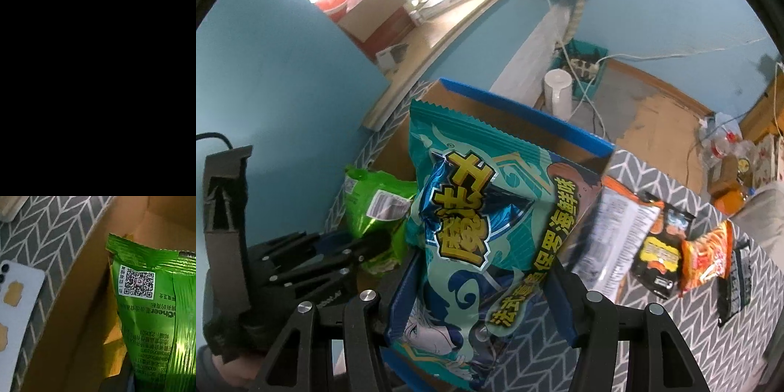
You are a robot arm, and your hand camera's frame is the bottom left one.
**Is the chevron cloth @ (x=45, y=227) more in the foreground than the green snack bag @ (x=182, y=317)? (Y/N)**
N

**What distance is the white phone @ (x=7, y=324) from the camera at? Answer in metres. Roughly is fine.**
That's 0.26 metres.

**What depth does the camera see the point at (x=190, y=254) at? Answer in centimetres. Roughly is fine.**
Estimated at 10 centimetres.

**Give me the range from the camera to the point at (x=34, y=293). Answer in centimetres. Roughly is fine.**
It's roughly 27 centimetres from the lens.

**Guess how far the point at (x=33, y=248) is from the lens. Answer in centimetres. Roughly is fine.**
Maybe 29 centimetres.

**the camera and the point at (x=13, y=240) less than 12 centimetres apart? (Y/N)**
N

